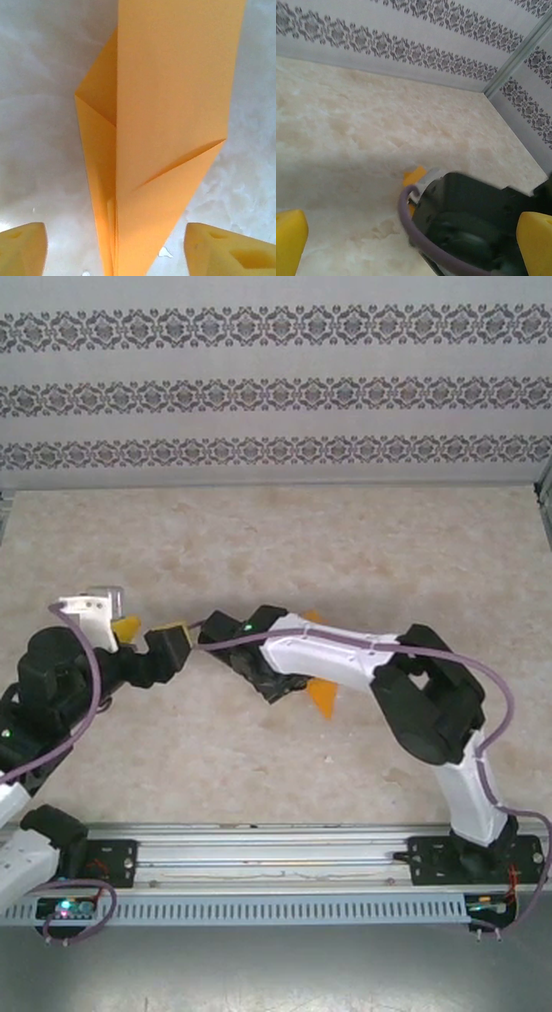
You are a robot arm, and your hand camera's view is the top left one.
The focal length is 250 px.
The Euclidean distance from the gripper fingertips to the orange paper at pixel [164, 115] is 63 millimeters.
